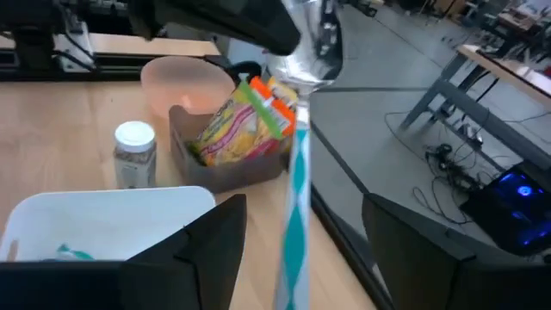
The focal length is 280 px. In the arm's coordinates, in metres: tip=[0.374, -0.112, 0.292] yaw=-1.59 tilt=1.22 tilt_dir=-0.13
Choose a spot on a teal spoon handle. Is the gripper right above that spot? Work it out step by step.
Teal spoon handle: pixel (296, 214)
Spot straight below the gripper: (303, 204)
Gap right in the picture ~ -0.002 m
Gap up in the picture ~ -0.003 m
Picture right, in the arm's axes = (cos(yaw), sin(yaw)) = (cos(-1.59), sin(-1.59)) = (-0.019, -1.000)
Picture up, in the arm's axes = (-sin(yaw), cos(yaw)) = (1.000, -0.019)
Move = gap right * picture right + gap up * picture up = -0.002 * (-0.019, -1.000) + (-0.003) * (1.000, -0.019) = (-0.003, 0.002) m
Target = tip + move = (0.374, -0.112) + (-0.003, 0.002) = (0.371, -0.110) m
Length of the move = sqrt((-0.003)**2 + 0.002**2) = 0.004 m
Lined up (within 0.02 m)? 0.004 < 0.02, so yes
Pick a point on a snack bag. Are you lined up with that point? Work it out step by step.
Snack bag: pixel (241, 125)
Spot straight below the gripper: (303, 204)
Gap right in the picture ~ -0.016 m
Gap up in the picture ~ 0.288 m
Picture right, in the arm's axes = (cos(yaw), sin(yaw)) = (cos(-1.59), sin(-1.59)) = (-0.019, -1.000)
Picture up, in the arm's axes = (-sin(yaw), cos(yaw)) = (1.000, -0.019)
Move = gap right * picture right + gap up * picture up = -0.016 * (-0.019, -1.000) + 0.288 * (1.000, -0.019) = (0.288, 0.011) m
Target = tip + move = (0.374, -0.112) + (0.288, 0.011) = (0.662, -0.101) m
Length of the move = sqrt(0.288**2 + 0.011**2) = 0.288 m
Lined up (within 0.02 m)? 0.288 >= 0.02, so no
